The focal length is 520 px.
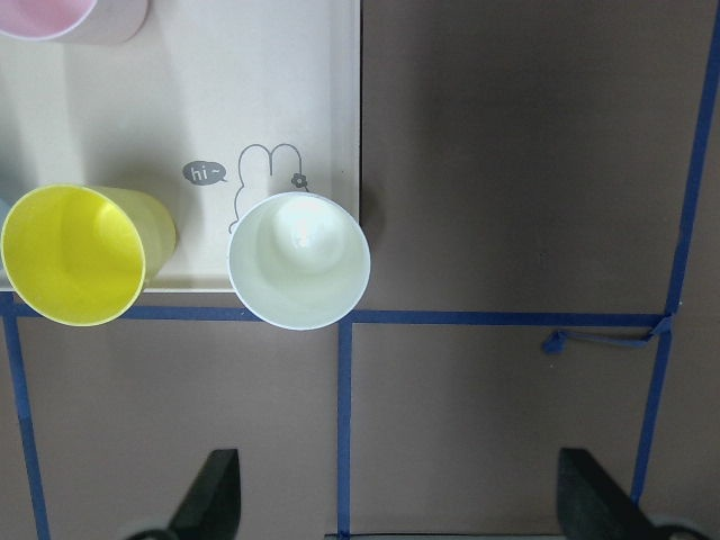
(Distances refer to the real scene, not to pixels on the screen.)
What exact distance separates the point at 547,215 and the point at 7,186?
36.6 cm

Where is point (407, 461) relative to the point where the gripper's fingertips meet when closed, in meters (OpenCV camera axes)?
(0.023, 0.092, 0.250)

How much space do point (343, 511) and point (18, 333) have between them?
0.280 m

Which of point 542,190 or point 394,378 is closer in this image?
point 542,190

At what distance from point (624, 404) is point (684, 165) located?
0.182 m

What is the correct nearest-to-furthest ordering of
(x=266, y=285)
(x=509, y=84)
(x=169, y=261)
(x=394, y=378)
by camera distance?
(x=266, y=285) < (x=509, y=84) < (x=169, y=261) < (x=394, y=378)

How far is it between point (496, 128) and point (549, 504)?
30.1cm

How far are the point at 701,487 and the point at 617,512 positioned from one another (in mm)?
401

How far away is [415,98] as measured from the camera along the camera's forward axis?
341 millimetres

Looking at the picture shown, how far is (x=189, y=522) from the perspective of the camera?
0.110 meters

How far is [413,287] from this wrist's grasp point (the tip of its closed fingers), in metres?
0.221

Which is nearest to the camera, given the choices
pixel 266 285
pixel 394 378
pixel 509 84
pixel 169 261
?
pixel 266 285

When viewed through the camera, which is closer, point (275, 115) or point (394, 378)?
point (275, 115)

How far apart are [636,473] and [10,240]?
46.5 centimetres

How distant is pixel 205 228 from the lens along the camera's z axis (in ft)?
1.178

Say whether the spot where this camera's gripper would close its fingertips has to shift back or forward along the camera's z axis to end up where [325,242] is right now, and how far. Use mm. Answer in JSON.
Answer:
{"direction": "forward", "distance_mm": 202}

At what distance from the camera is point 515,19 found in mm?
330

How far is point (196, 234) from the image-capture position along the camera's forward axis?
0.360 metres

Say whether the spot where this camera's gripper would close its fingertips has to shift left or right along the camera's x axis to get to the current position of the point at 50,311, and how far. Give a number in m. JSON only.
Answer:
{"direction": "left", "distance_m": 0.184}

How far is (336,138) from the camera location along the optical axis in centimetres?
34.5

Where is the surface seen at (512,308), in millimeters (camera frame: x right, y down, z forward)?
(109, 27, 380)

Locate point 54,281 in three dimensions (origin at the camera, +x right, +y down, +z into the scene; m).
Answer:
(-0.178, 0.006, 0.301)

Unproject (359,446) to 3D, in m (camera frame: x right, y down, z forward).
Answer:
(-0.003, 0.135, 0.406)

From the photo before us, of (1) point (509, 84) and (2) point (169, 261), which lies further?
(2) point (169, 261)

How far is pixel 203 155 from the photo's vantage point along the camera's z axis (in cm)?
34.6

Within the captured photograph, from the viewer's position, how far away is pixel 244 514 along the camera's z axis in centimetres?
42.0

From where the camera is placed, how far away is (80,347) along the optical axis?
0.379m
